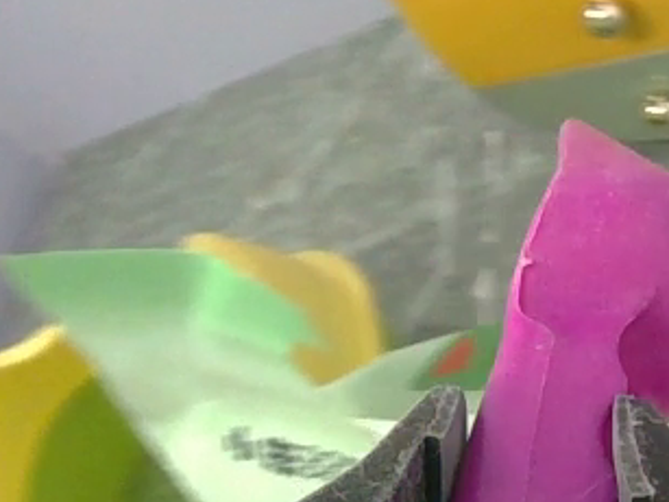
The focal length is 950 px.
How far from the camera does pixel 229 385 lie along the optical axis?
13.33 inches

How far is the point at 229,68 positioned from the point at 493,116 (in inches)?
12.33

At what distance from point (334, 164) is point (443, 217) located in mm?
135

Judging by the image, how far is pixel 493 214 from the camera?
2.041ft

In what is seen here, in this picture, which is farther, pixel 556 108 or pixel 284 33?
pixel 284 33

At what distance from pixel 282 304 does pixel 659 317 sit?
13.9cm

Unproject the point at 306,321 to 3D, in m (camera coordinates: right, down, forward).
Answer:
(-0.007, 0.021, 0.290)

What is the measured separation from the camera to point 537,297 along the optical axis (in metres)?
0.167

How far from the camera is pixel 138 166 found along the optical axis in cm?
94.1

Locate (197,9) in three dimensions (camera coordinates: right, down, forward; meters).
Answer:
(-0.106, -0.198, 0.847)

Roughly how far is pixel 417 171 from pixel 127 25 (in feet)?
1.058

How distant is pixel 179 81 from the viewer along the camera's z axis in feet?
3.053

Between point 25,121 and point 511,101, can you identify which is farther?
point 25,121

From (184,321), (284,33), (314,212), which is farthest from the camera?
(284,33)

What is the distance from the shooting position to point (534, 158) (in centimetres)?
62.2

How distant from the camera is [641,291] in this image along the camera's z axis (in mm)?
170

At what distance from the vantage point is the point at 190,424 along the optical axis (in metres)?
0.369

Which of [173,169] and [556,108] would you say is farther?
[173,169]

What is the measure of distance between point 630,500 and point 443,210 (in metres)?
0.555

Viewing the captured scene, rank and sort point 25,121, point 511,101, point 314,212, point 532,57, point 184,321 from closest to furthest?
point 184,321 < point 532,57 < point 511,101 < point 314,212 < point 25,121

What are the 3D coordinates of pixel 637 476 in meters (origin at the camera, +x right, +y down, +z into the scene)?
(0.035, 0.026, 0.105)

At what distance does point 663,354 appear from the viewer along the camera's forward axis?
17.1cm

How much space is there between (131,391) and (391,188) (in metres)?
0.357
